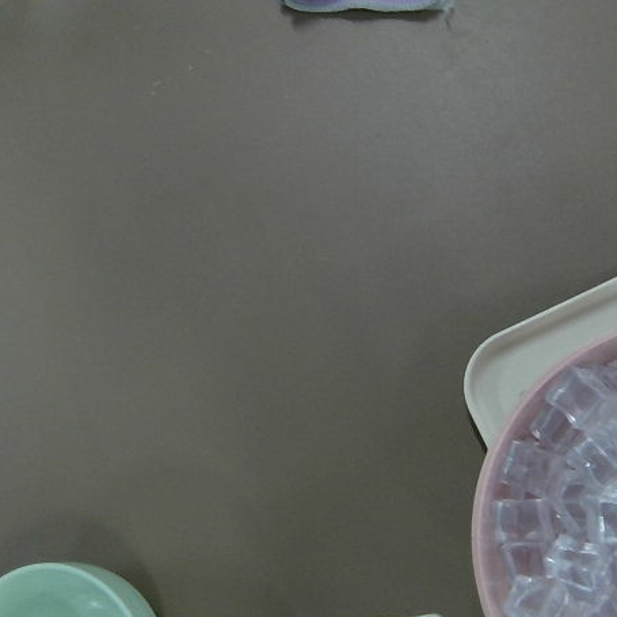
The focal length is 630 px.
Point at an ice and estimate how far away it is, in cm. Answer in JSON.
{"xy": [537, 606], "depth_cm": 28.3}
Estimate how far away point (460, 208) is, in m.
0.396
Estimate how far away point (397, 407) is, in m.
0.390
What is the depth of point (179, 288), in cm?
43.4
